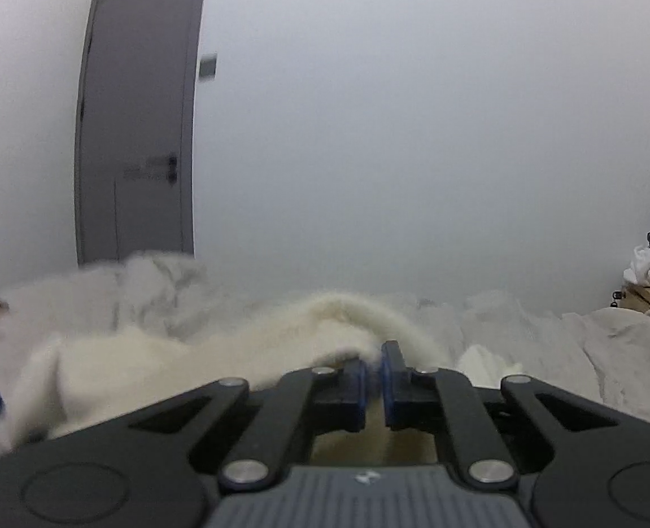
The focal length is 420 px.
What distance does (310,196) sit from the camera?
1.452m

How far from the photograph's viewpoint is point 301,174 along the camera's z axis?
145.4cm

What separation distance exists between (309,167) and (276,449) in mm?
1421

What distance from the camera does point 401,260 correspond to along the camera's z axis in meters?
1.356

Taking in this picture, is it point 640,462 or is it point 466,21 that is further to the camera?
point 466,21

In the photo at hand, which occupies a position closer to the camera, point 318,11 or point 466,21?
point 466,21

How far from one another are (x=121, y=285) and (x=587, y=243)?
4.309 ft

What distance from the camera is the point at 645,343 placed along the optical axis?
51.6 cm

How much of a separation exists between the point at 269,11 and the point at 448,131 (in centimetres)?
85.2

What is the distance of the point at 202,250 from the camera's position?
5.506ft

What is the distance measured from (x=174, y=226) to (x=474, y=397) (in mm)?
1786

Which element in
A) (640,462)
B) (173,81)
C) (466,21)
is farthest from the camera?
(173,81)

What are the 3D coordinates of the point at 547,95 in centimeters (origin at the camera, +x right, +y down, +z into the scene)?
(67.6, -52.2, 108.9)

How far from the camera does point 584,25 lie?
98.7 centimetres

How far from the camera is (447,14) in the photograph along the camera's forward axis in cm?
116.4

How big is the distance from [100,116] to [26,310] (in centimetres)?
146.6

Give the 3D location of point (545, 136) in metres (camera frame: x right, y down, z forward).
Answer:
(0.666, -0.390, 1.115)

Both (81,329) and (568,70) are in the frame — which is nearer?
(81,329)

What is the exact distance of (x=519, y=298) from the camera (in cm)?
121.7

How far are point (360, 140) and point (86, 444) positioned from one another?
1.374 meters

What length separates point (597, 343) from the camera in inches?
22.82

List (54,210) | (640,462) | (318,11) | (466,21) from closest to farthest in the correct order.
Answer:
1. (640,462)
2. (466,21)
3. (318,11)
4. (54,210)

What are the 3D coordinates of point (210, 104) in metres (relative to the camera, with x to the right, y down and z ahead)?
(-0.471, -0.636, 1.567)
